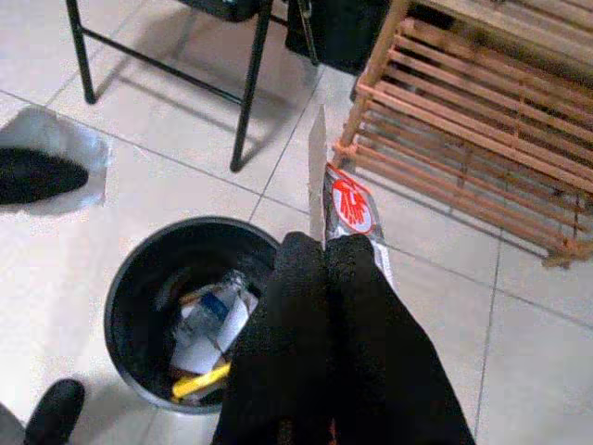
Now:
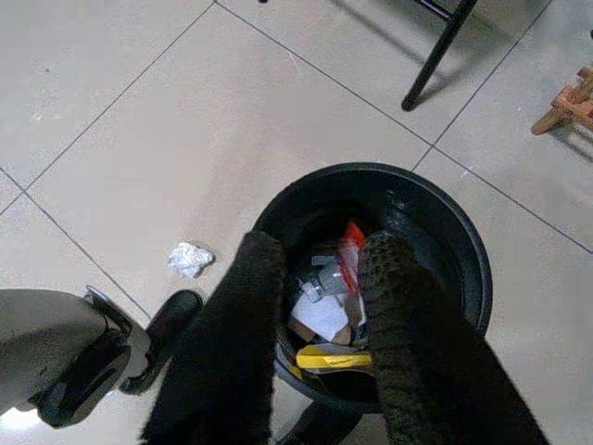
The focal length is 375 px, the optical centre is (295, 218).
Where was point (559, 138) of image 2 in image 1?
[349, 172]
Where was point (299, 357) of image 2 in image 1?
[176, 389]
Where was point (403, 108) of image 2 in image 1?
[232, 171]
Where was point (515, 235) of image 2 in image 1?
hidden
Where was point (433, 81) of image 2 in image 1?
[249, 146]
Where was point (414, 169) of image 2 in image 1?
[251, 216]
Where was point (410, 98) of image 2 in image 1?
[234, 162]
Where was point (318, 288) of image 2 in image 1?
[189, 333]
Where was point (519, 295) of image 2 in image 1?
hidden
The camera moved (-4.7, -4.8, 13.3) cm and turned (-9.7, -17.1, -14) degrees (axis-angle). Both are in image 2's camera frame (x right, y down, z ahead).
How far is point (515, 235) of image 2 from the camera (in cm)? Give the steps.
Same point in image 1: hidden, so can't triangulate
Depth ≈ 63.4 cm
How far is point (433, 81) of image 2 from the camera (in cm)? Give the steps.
Same point in image 1: (249, 146)
Lens distortion: small
Without the rotation = (249, 146) rotated by (9.7, 17.1, 14) degrees = (390, 80)
Disparity in x = 390 - 433 = -43 px
Pixels from centre = 390 - 295 = 95 px
Depth = (focal length * move right - pixels from centre * move ahead) / disparity = (375 * (-4.7) - 95 * 13.3) / (-43) = (-1762.5 - 1263.5) / (-43) = -3026 / (-43) = 70.4 cm
